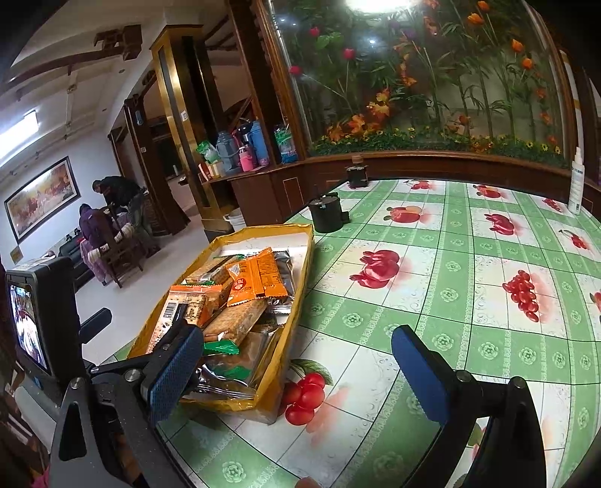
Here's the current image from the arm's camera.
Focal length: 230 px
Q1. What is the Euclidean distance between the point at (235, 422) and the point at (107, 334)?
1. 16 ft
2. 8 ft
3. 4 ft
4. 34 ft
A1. 2.

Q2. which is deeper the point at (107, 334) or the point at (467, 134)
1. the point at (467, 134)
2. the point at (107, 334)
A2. 2.

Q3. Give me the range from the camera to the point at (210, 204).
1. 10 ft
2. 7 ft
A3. 2.

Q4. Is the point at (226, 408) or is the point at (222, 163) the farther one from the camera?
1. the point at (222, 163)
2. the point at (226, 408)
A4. 1.

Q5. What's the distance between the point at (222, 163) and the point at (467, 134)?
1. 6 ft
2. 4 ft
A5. 1.

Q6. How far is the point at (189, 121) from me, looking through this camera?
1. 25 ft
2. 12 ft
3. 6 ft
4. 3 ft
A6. 3.

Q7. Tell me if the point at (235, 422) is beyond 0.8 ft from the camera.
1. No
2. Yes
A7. 1.

